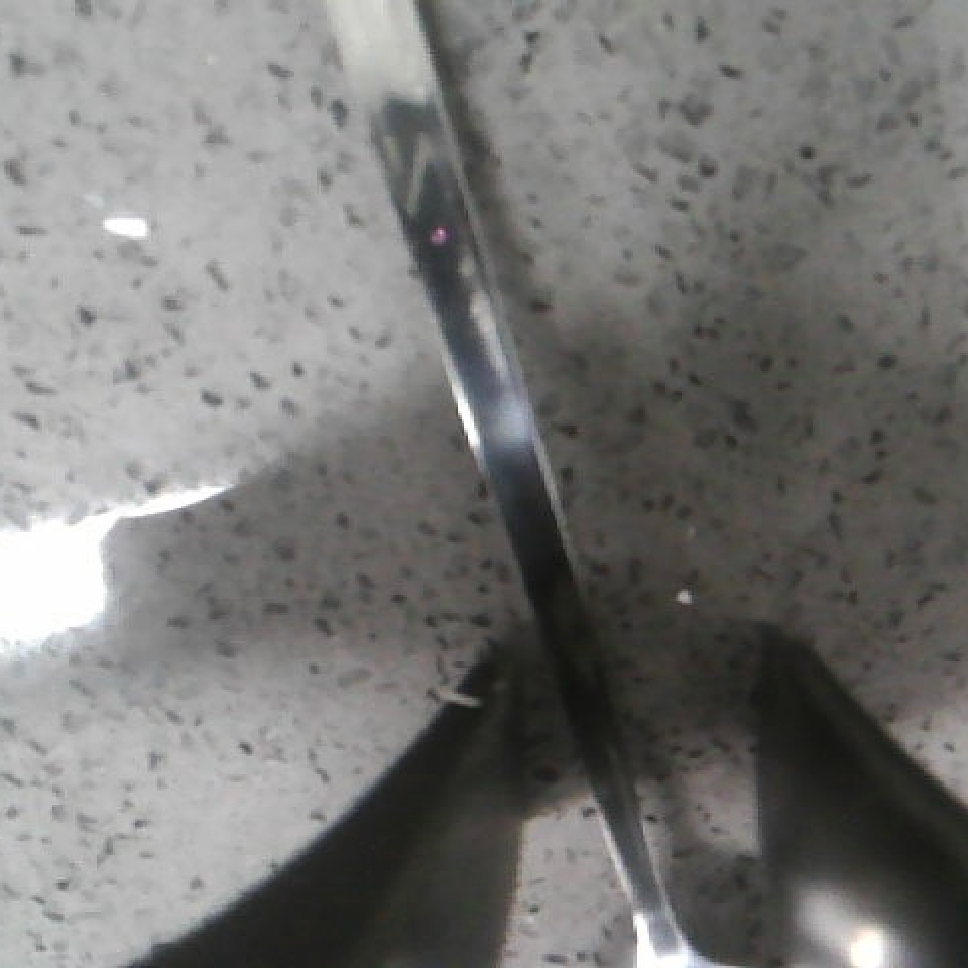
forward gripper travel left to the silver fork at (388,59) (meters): 0.013
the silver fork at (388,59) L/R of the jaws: left
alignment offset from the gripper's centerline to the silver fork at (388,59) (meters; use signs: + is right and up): (-0.028, 0.073)
